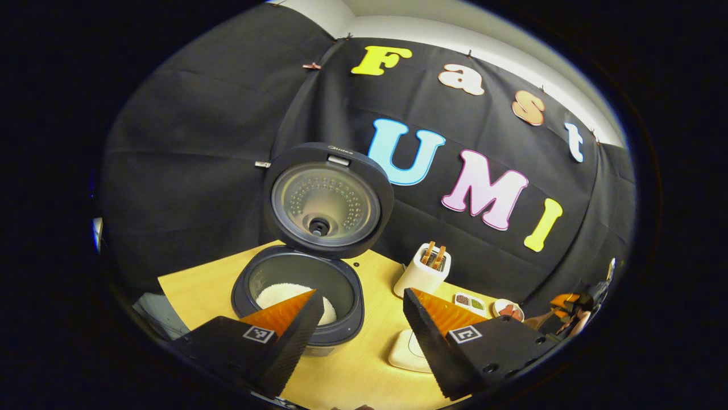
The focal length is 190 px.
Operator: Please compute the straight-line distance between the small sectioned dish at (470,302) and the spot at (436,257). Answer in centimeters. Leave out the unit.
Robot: 31.4
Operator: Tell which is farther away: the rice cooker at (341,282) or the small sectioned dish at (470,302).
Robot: small sectioned dish
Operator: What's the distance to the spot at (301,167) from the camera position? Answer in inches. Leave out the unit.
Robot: 10.6
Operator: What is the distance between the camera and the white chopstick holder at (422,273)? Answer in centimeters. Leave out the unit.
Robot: 47.8
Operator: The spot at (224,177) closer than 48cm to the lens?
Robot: nope
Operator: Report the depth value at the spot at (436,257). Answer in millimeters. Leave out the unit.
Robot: 531
